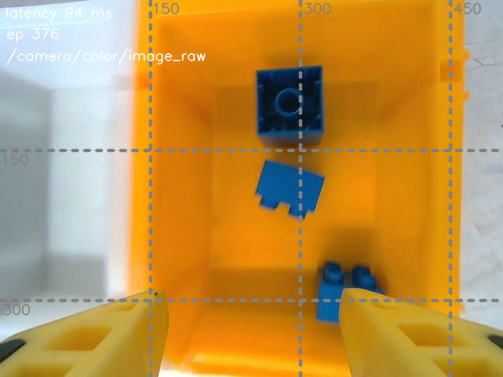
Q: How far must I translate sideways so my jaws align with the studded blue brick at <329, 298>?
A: Right 1.5 inches.
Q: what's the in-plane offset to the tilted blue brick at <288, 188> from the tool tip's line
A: Right 0.7 inches, then up 0.2 inches.
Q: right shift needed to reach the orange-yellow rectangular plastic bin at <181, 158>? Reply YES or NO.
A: NO.
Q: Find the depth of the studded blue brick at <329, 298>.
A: 6.1 inches.
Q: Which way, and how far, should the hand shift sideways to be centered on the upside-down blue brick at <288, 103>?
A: Right 0.7 inches.
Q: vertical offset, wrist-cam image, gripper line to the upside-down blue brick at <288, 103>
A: Up 1.7 inches.
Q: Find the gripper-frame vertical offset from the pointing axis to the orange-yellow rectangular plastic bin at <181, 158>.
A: Up 0.8 inches.
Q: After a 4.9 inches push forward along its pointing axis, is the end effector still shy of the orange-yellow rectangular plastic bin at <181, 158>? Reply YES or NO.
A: NO.
